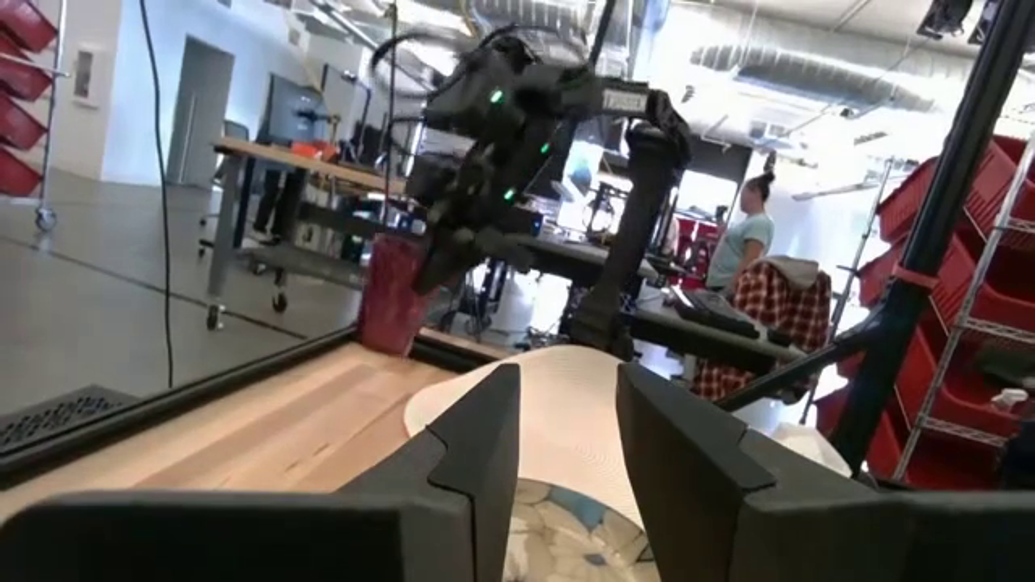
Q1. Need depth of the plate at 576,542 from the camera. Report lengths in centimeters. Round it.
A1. 41 cm.

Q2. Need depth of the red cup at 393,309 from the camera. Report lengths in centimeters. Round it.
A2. 58 cm.

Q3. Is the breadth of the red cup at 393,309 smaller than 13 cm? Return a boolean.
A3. True

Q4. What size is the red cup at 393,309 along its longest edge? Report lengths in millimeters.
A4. 130 mm.

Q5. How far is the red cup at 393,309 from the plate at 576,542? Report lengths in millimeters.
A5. 308 mm.

